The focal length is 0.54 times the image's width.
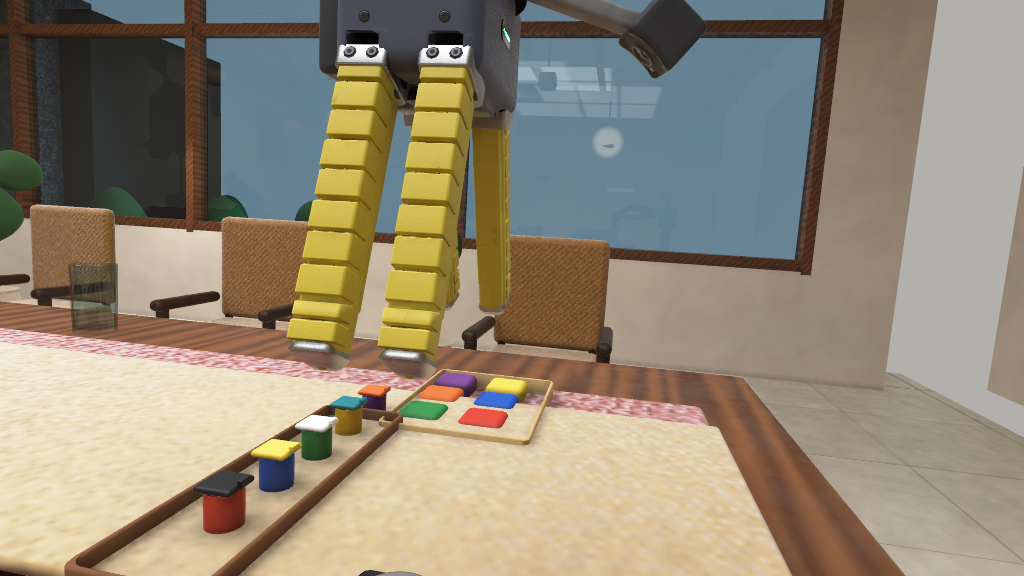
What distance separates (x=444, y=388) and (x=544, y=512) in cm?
30.1

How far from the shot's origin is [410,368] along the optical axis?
171mm

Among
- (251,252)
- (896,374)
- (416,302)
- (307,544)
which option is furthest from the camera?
(896,374)

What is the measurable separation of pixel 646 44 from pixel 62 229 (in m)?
3.484

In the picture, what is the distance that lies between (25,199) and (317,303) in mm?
6777

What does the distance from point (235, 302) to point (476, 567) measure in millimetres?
2666

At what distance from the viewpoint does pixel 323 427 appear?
1.590ft

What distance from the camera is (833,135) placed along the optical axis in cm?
386.7

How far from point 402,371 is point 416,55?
0.355ft

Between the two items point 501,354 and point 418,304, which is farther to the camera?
point 501,354

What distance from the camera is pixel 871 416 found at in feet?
11.066

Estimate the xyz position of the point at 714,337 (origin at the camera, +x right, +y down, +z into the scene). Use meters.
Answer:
(1.502, 0.367, 4.156)

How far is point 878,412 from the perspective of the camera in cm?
346.1

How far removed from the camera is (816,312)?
13.145 ft

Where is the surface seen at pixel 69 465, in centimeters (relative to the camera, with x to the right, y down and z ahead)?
(-35.9, 14.4, 45.5)

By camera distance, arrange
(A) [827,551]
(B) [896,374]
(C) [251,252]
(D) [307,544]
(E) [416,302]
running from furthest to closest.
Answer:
(B) [896,374], (C) [251,252], (A) [827,551], (D) [307,544], (E) [416,302]

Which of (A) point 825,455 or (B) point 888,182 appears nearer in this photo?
(A) point 825,455

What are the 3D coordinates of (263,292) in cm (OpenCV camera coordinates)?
(-117.3, 2.1, 264.5)

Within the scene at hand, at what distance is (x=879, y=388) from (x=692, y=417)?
4089 millimetres

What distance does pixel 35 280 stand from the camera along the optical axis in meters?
2.883

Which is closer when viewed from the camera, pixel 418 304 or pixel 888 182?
pixel 418 304

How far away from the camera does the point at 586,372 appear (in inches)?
38.92

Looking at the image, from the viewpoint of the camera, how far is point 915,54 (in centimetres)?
372.5
